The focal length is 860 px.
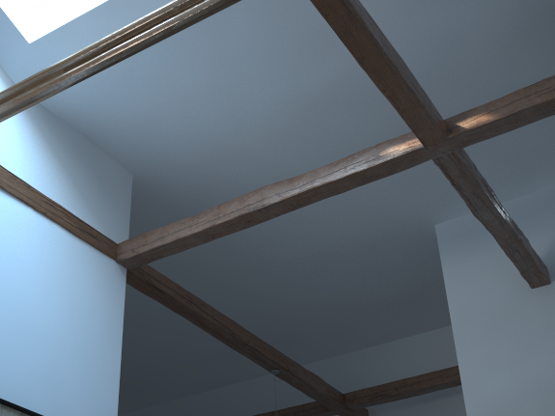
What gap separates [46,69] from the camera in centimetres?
357

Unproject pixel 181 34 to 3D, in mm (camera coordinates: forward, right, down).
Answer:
(4772, -533, -968)

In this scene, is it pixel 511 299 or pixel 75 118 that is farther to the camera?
pixel 511 299

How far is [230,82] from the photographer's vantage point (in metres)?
5.12

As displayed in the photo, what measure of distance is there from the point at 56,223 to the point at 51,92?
1.59m

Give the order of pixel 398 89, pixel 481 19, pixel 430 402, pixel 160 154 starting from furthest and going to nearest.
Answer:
1. pixel 430 402
2. pixel 160 154
3. pixel 481 19
4. pixel 398 89

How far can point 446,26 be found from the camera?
482 centimetres

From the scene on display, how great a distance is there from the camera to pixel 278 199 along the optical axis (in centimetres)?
486

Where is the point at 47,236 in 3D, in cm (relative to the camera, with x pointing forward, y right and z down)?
(485, -132, 17)

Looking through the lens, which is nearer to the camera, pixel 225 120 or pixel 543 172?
pixel 225 120

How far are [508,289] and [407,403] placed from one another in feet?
7.47

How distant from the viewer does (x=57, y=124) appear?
17.3 feet

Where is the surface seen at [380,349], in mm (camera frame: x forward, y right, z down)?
(8259, 993, 1367)

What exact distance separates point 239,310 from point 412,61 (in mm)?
3289

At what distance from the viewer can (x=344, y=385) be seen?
8.28 metres

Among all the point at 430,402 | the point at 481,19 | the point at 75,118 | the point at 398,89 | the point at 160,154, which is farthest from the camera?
the point at 430,402

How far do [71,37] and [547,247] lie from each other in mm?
3463

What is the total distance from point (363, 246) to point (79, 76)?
146 inches

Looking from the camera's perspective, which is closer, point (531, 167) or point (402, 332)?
point (531, 167)

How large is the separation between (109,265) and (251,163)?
120cm

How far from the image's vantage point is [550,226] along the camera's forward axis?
6027mm

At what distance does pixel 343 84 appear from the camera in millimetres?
5178

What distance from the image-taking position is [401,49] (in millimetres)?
4954
